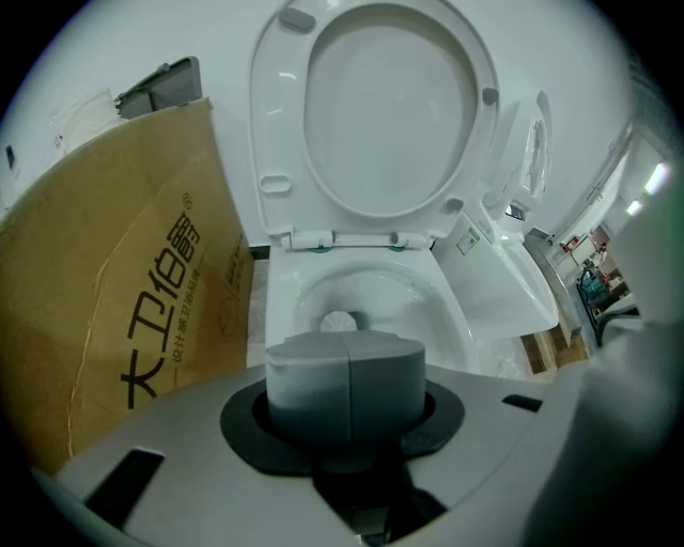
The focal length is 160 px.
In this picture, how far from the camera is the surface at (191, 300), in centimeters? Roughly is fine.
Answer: I'd estimate 25 centimeters.
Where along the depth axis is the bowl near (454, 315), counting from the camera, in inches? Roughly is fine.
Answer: 11 inches.
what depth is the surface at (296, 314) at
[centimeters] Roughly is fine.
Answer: That's 24 centimeters.
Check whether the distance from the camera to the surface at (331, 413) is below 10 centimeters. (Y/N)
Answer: Y
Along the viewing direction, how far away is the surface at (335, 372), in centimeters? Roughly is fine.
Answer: I'd estimate 7 centimeters.
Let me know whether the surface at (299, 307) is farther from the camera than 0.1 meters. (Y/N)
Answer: Y
